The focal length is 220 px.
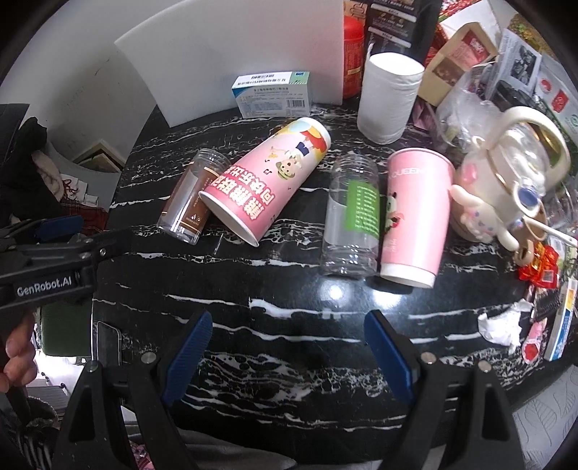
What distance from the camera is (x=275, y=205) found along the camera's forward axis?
22.4cm

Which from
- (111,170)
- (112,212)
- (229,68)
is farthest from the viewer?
(111,170)

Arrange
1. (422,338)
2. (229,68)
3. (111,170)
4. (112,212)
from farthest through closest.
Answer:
(111,170)
(112,212)
(229,68)
(422,338)

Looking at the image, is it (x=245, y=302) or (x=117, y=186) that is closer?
(x=245, y=302)

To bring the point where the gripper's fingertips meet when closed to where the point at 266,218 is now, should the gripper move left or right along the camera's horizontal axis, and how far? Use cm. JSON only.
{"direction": "left", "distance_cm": 2.2}

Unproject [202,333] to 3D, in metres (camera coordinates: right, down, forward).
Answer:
(-0.043, 0.042, 0.100)

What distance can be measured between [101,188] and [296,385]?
3.384 feet

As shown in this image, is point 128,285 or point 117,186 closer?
point 128,285

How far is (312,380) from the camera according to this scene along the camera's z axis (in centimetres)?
22.3

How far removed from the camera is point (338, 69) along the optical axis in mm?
248

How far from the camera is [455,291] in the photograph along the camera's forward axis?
0.728ft

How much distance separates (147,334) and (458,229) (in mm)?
454

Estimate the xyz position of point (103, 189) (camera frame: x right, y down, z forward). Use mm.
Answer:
(-803, -263, 692)

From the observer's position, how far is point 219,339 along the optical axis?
0.821 ft

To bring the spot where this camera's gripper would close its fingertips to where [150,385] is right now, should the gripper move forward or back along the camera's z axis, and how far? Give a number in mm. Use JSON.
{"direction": "back", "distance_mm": 74}

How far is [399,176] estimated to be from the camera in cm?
20.5

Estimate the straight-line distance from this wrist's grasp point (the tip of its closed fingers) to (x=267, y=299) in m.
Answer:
0.13

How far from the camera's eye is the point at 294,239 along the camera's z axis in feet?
0.89

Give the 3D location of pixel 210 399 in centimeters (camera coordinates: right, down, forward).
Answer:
(-10.1, 19.6, 22.9)

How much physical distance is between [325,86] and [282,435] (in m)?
0.51

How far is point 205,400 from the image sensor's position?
0.752 ft

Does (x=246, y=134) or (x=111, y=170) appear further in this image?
(x=111, y=170)

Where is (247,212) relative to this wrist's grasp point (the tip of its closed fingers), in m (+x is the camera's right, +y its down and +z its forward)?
(-0.039, -0.071, 0.076)

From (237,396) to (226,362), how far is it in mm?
47

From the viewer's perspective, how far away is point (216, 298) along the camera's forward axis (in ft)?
0.87

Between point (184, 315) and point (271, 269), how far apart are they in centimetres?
13.4

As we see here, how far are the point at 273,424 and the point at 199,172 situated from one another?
0.33 metres
